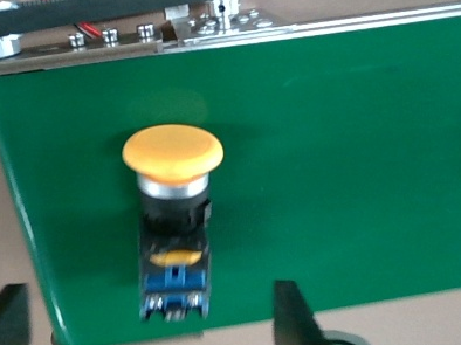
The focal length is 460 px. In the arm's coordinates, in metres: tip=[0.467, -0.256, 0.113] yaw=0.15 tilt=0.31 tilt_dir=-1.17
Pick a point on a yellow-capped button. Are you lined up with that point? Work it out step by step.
Yellow-capped button: at (173, 213)
Going straight down, the gripper lands at: (151, 249)
Error right in the image ≈ 0.010 m
Error up in the image ≈ 0.016 m
Image right, in the arm's axes = (cos(yaw), sin(yaw)) = (cos(0.15), sin(0.15)) = (0.989, 0.149)
Image up, in the arm's axes = (-sin(yaw), cos(yaw)) = (-0.149, 0.989)
Move = error right · image right + error up · image up = 0.010 · (0.989, 0.149) + 0.016 · (-0.149, 0.989) = (0.008, 0.017) m
Goal = tip + move = (0.467, -0.256) + (0.008, 0.017) = (0.475, -0.239) m
Length of the move = √(0.008² + 0.017²) = 0.019 m
Lined up (within 0.02 m)? 0.019 < 0.02, so yes
